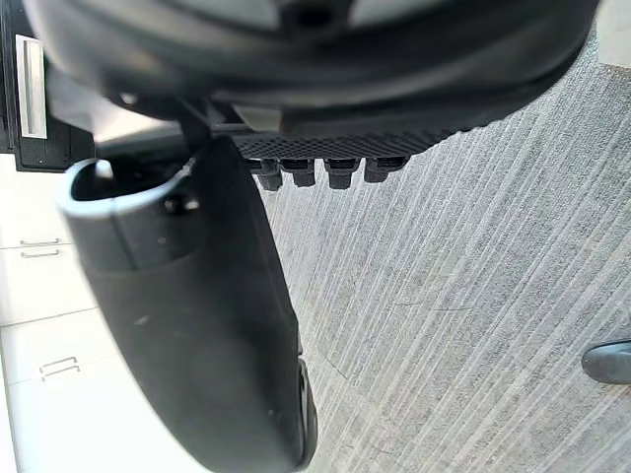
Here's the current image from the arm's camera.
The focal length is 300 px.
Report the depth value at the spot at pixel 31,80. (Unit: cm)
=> Around 87.9 cm.
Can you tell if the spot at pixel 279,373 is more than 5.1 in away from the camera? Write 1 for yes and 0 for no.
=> 0
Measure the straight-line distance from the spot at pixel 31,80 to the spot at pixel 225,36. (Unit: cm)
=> It's about 128.6 cm.
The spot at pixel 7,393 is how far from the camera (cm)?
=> I'd estimate 111.5 cm.
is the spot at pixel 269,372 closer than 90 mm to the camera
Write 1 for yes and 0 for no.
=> 1
